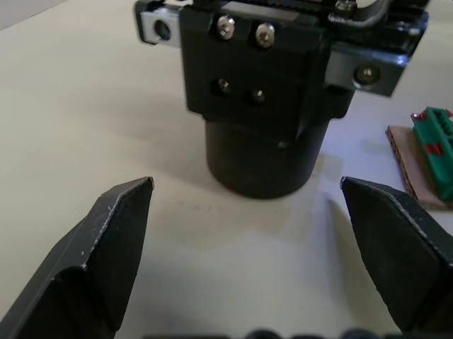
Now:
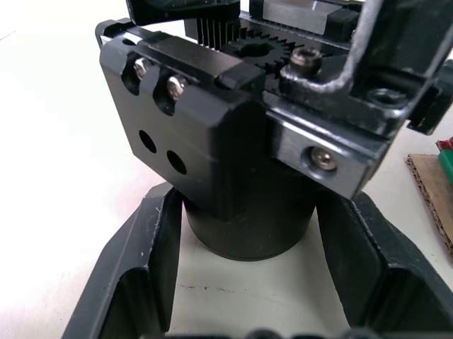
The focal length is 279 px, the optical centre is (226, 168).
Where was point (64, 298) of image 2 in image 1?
hidden
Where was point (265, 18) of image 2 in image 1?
out of view
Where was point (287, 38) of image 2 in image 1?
[297, 5]
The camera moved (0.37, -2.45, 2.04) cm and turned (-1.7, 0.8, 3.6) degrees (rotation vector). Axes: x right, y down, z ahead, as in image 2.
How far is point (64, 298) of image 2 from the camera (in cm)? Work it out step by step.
In image 1: hidden, so can't triangulate
Depth ~ 8.0 cm
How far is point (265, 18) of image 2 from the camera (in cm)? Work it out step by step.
In image 1: out of view, so can't triangulate
Depth ~ 7.0 cm
